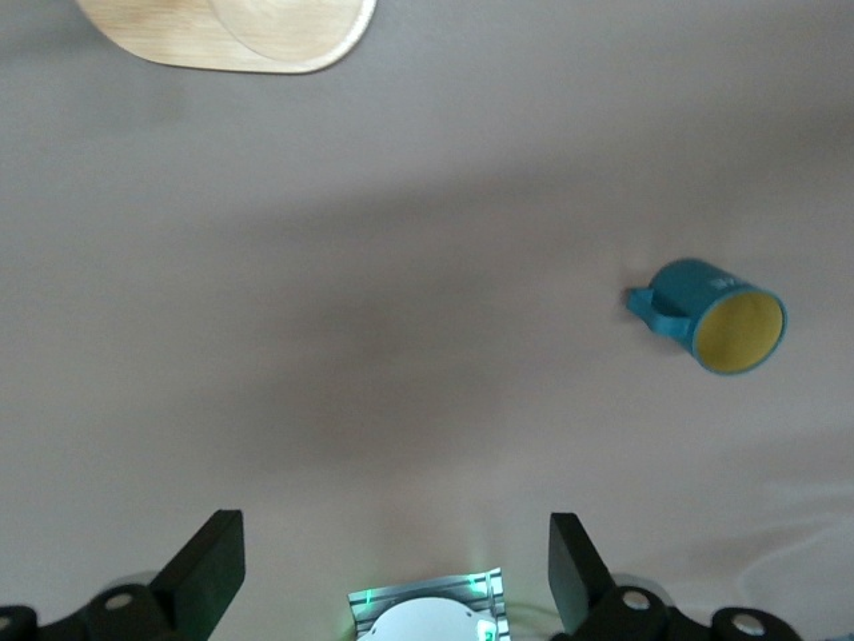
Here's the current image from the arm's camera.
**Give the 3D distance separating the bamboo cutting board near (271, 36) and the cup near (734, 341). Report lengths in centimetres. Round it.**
46 centimetres

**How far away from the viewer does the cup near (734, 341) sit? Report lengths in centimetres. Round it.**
46 centimetres

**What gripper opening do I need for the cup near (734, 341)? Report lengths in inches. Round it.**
3 inches

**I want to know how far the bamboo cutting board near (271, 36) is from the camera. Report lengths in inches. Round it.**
15 inches

